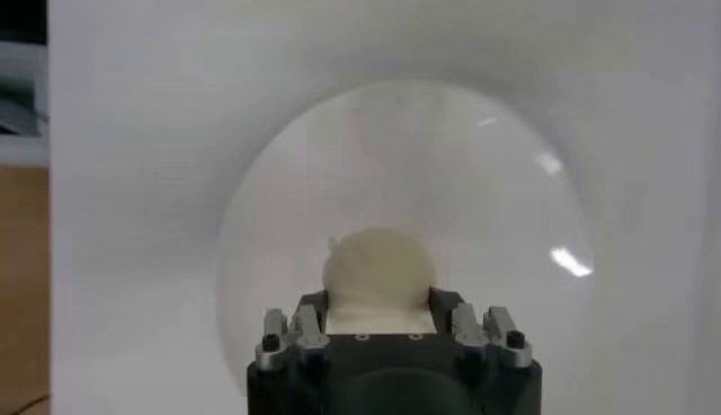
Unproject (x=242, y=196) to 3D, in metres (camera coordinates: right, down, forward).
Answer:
(-0.088, -0.013, 0.270)

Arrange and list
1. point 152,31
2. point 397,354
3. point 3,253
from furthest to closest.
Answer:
point 3,253 → point 152,31 → point 397,354

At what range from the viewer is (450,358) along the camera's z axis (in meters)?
0.150

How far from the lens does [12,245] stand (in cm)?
91.7

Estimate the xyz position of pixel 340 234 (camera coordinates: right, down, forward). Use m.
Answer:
(-0.018, 0.015, 0.296)

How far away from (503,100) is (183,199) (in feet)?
0.902

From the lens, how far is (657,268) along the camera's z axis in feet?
1.203

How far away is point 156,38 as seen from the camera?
26.7cm

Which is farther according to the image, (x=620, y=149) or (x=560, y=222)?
(x=620, y=149)

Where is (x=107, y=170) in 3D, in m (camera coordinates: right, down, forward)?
(-0.185, -0.031, 0.266)

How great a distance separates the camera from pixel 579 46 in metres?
0.333

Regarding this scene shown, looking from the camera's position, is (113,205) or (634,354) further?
(634,354)

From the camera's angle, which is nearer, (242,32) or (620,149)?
(242,32)

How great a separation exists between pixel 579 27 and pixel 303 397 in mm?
376

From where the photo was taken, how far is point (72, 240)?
0.264 m

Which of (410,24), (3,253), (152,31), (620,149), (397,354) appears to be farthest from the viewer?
(3,253)

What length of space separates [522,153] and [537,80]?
0.077 meters

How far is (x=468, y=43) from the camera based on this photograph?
313 millimetres

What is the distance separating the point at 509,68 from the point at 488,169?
93 millimetres

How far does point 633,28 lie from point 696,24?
69mm

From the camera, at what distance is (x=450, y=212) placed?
0.314 metres

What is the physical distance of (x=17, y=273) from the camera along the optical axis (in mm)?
923

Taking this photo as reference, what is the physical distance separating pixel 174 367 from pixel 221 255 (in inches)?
3.79
